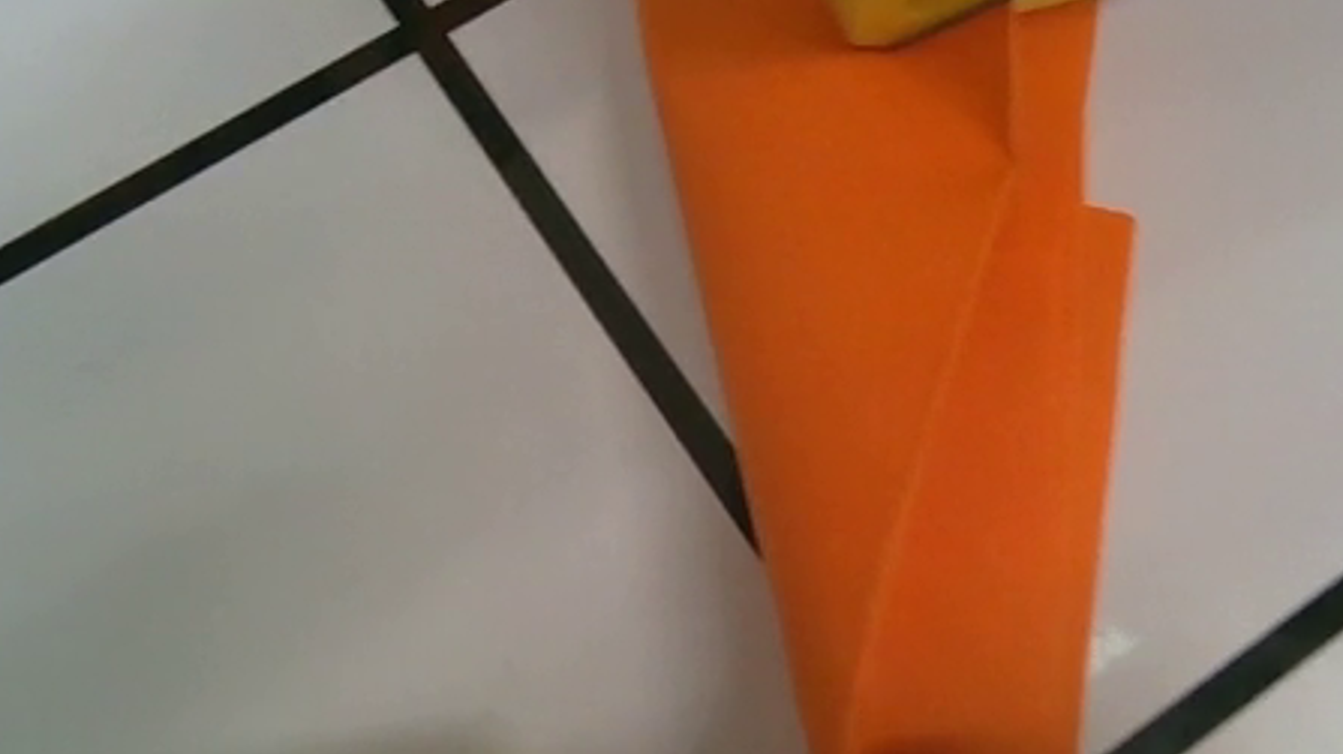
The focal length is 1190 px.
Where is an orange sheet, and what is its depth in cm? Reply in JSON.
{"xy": [908, 271], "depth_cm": 10.6}
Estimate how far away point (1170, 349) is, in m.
0.11
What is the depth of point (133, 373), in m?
0.12
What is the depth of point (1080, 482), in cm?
10.7
